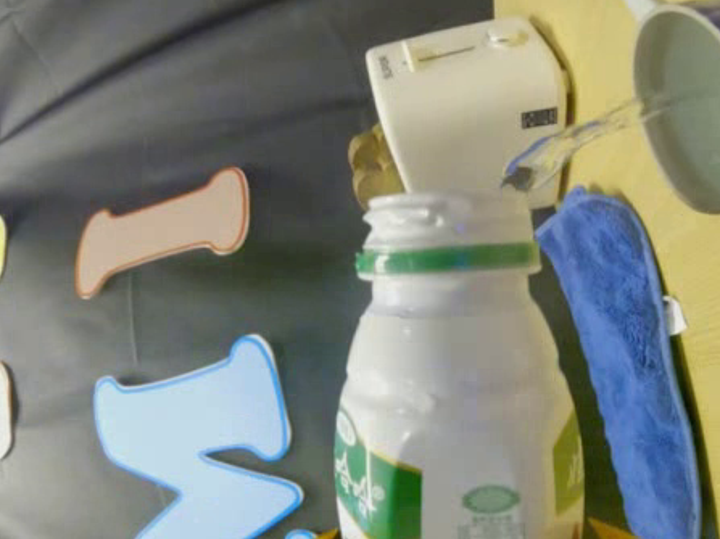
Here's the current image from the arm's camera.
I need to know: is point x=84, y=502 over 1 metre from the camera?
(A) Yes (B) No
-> (B) No
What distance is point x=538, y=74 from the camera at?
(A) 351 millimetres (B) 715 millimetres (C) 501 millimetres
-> (A) 351 millimetres
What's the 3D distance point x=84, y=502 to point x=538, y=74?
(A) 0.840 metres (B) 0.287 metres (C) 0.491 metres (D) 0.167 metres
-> (A) 0.840 metres
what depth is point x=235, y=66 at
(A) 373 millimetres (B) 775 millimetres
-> (B) 775 millimetres
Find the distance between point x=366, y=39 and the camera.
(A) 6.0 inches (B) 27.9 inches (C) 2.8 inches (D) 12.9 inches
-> (B) 27.9 inches
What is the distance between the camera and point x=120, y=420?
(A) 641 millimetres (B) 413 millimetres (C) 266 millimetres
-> (A) 641 millimetres
